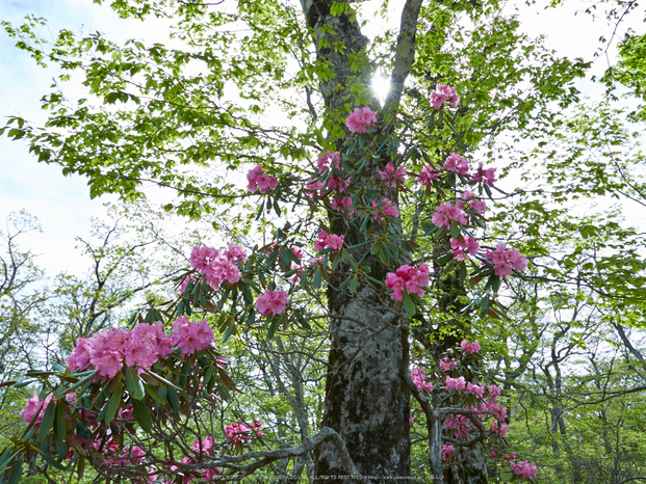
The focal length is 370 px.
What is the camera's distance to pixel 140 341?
4.13 ft

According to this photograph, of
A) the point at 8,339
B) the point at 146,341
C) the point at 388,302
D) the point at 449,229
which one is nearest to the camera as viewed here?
the point at 146,341

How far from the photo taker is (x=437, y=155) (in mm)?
4022

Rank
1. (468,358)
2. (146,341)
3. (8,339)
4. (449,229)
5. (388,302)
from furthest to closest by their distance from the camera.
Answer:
(8,339), (468,358), (388,302), (449,229), (146,341)

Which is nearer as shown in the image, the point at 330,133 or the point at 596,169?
the point at 330,133

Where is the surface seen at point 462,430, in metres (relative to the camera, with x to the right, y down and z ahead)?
(1.35, 1.83, 3.54)

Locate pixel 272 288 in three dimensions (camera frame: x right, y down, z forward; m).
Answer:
(-0.29, 0.27, 2.14)

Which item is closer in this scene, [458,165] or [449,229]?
[449,229]

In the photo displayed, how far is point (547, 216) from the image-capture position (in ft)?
10.9

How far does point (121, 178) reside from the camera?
306cm

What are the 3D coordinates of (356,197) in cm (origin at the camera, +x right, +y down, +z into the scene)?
(21, -28, 233)

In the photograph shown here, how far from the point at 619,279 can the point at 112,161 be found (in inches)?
169

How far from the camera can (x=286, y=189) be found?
7.94 feet

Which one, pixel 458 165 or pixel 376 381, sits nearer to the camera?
pixel 376 381

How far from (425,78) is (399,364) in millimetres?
5141

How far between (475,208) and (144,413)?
1977 millimetres

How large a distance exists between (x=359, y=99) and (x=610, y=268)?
2.32 metres

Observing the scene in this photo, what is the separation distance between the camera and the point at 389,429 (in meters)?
1.94

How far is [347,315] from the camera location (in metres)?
2.29

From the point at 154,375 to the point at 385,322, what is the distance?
1.11 metres

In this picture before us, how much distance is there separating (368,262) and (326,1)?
237cm

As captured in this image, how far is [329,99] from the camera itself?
119 inches

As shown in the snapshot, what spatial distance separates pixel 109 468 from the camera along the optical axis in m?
1.32
